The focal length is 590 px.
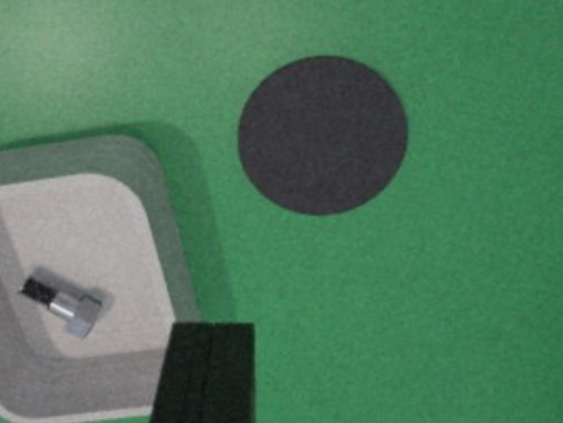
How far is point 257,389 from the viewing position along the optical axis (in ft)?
1.50

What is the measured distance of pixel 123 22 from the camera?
32.4cm

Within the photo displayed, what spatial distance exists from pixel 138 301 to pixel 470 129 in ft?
0.81

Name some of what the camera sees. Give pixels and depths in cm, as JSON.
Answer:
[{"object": "bin", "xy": [67, 260], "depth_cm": 39.6}, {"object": "coaster", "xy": [322, 136], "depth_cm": 35.6}]

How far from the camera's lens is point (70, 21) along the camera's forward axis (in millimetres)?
322

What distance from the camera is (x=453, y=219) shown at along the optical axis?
15.37 inches

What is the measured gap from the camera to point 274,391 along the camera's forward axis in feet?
1.51

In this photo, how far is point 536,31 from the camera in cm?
33.2

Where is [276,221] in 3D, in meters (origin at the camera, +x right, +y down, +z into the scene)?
(-0.004, 0.006, 0.388)

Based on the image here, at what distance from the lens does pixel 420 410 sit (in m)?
0.47

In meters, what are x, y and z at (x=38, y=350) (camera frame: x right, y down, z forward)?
(-0.178, 0.102, 0.433)

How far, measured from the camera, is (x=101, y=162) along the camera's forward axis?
320mm
